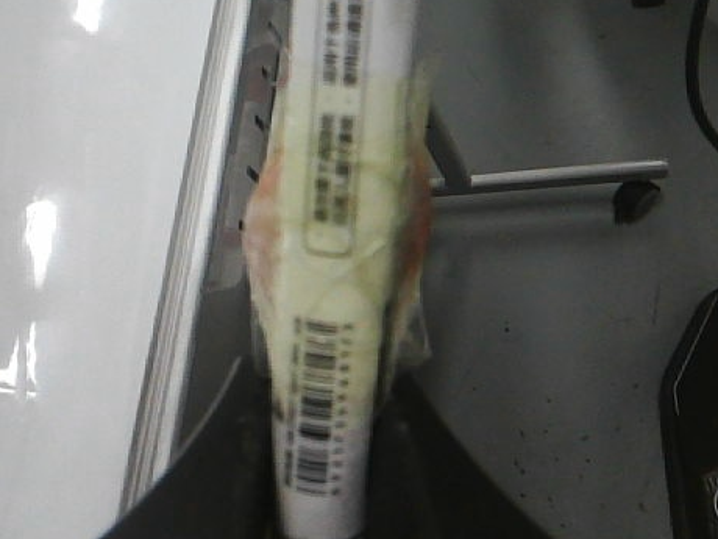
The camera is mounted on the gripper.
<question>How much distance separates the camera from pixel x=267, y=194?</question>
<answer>10.2 centimetres</answer>
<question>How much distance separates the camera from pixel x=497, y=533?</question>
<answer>7.6 centimetres</answer>
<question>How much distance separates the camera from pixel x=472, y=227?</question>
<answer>126.7 centimetres</answer>
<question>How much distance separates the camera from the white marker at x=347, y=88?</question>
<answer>8.7 centimetres</answer>
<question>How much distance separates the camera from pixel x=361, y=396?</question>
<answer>10.0 centimetres</answer>
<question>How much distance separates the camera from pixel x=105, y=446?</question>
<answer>32.6 centimetres</answer>
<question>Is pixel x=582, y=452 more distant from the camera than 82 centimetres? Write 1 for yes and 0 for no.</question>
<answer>1</answer>
